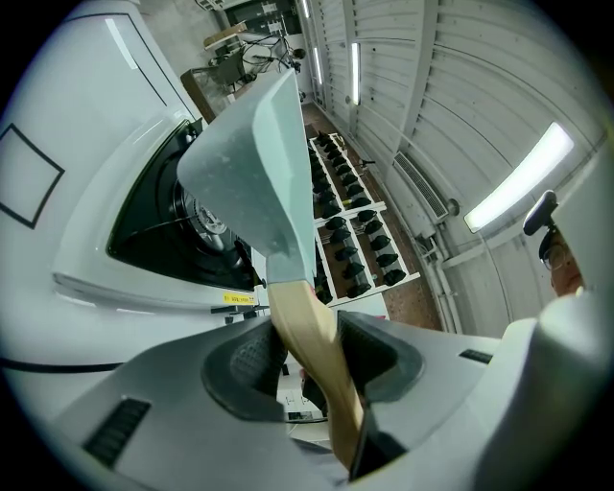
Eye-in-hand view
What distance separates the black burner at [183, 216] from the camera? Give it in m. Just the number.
0.13
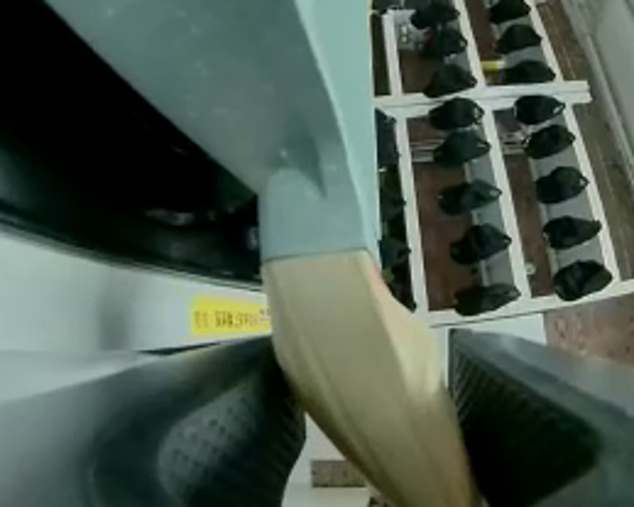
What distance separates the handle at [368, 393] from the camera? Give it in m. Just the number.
0.08
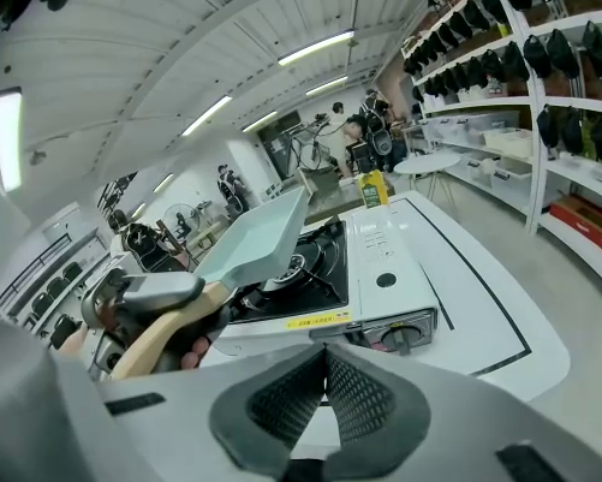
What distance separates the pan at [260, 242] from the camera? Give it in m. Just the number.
0.31
